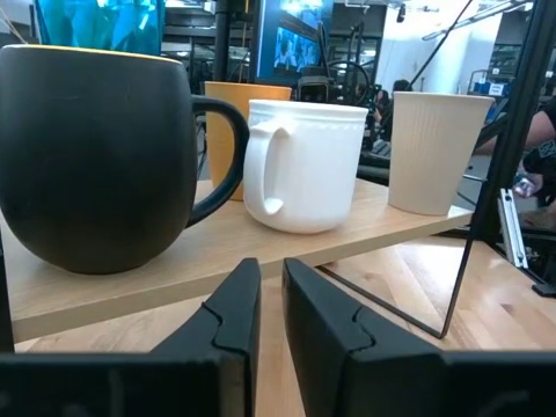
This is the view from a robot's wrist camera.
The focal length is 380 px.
**Question:** Compute the distance along the gripper's forward axis from the finger tips to the mugs @ (308,174). (in inches) No need to be exact.
**Answer:** approx. 5 in

**Question:** Is the mugs @ (308,174) sitting left or right of the fingertips?
**Answer:** right

